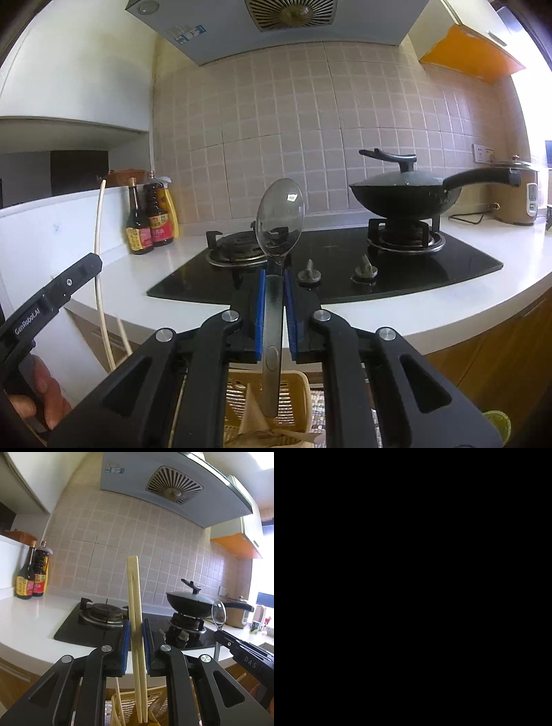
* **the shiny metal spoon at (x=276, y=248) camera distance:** 5.9 inches
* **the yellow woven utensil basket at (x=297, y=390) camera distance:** 5.4 inches
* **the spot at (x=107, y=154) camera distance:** 33.0 inches
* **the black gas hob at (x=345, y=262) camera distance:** 16.5 inches
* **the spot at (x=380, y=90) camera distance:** 25.0 inches
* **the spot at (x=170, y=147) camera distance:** 32.1 inches
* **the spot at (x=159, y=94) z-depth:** 30.1 inches
